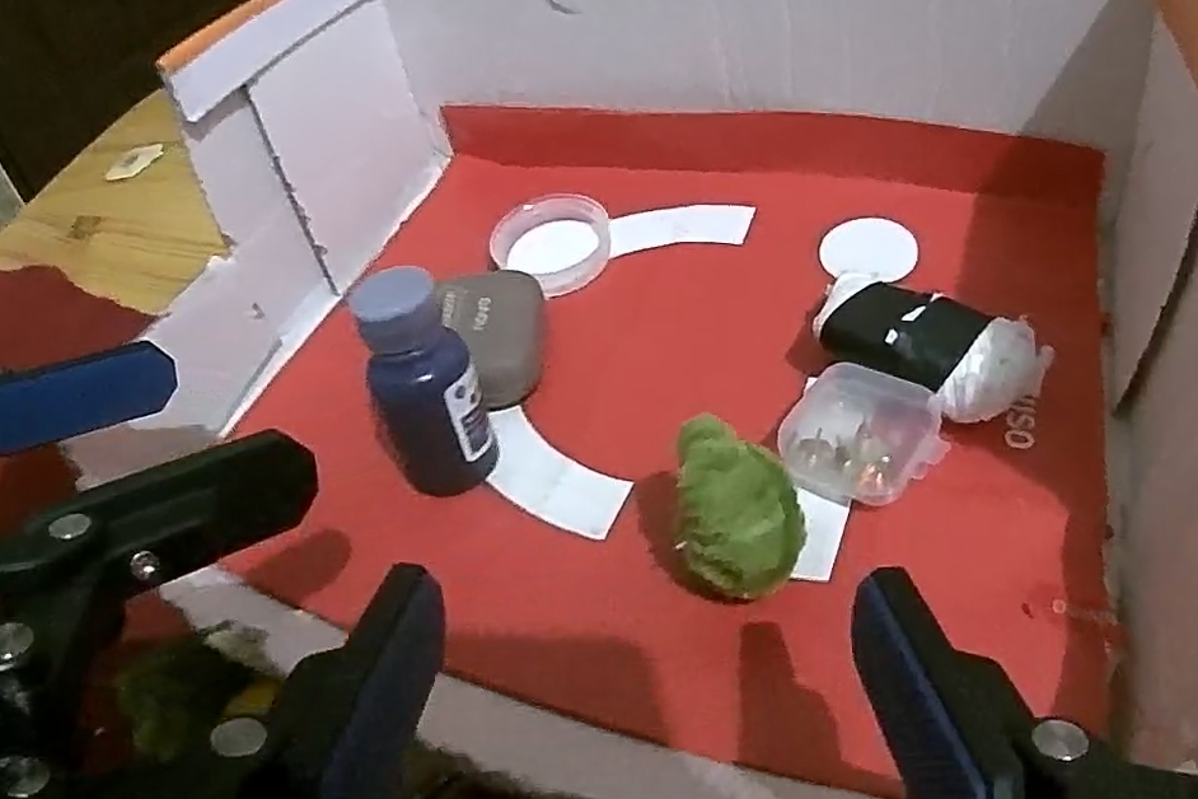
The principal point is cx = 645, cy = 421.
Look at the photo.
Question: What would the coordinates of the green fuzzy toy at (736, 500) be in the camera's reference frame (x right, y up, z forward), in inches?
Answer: (0.7, -0.9, 6.0)

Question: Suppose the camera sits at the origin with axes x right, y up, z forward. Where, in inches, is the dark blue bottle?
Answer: (-2.1, 0.0, 7.1)

